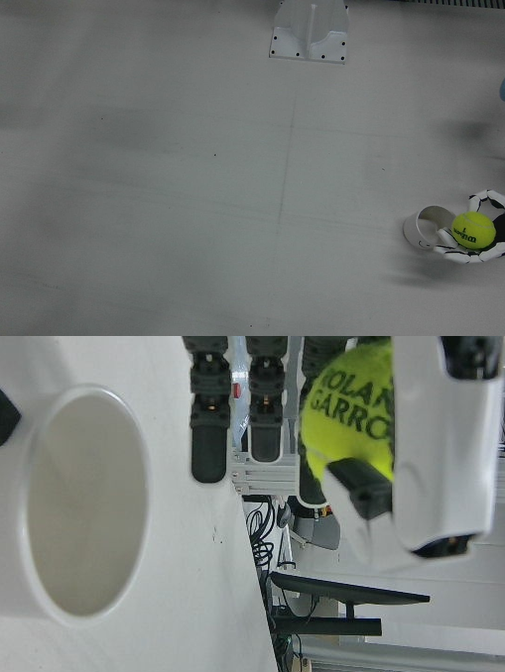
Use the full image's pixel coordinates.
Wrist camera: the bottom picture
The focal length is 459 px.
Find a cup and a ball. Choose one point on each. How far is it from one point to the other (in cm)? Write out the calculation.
Cup: pixel (84, 502), depth ≈ 23.2 cm
Ball: pixel (352, 423), depth ≈ 12.1 cm
Gap across the image ≈ 12.1 cm
Depth gap = 23.2 − 12.1 = 11.1 cm
Total distance = √(gap across the image² + depth gap²) = √(12.1² + 11.1²) = 16.4 cm
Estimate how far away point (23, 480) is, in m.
0.145
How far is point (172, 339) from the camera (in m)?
0.473
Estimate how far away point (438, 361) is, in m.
0.074
